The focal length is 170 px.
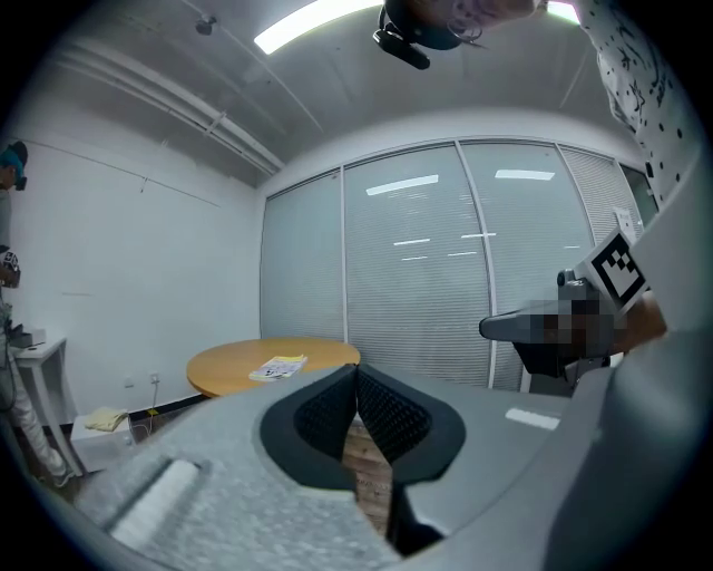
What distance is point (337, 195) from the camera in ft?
5.169

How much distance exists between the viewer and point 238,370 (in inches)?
24.51

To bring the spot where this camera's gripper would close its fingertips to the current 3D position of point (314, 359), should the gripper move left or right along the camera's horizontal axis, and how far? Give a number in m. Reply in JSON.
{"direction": "left", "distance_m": 0.236}

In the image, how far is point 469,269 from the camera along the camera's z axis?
108.5 centimetres

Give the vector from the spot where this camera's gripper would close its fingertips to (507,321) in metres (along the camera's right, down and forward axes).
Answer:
(0.159, -0.010, 0.036)

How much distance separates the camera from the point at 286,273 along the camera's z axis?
169.6 cm

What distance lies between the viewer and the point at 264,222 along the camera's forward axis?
6.394 ft

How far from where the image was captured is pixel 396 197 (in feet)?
4.402

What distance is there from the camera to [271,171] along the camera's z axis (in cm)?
194.1

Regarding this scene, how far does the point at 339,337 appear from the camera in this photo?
1.403 m

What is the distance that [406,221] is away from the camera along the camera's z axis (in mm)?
1291

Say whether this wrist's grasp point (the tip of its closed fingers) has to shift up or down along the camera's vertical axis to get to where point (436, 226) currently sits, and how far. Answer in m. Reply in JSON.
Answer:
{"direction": "up", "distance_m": 0.486}

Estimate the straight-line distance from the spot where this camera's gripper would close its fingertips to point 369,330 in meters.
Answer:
1.252

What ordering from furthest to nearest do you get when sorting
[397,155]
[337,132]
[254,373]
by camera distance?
[337,132] → [397,155] → [254,373]

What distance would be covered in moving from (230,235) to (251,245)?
11.84 inches

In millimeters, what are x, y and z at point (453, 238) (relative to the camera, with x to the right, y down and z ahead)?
(737, -336, 1144)

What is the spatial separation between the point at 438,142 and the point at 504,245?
1106 millimetres

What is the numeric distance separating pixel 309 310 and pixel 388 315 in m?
0.747

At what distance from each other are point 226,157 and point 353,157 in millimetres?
1808

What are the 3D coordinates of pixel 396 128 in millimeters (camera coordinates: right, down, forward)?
(421, -1640, 1391)

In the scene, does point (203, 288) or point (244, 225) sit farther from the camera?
point (244, 225)

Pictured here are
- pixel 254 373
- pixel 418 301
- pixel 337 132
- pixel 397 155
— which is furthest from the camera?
pixel 337 132

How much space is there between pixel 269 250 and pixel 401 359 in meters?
1.817

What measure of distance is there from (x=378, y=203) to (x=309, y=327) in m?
1.299

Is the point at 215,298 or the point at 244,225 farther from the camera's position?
the point at 244,225

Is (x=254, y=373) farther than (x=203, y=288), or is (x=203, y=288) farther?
(x=203, y=288)

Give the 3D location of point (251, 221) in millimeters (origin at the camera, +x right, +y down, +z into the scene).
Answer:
(-1453, -845, 2022)
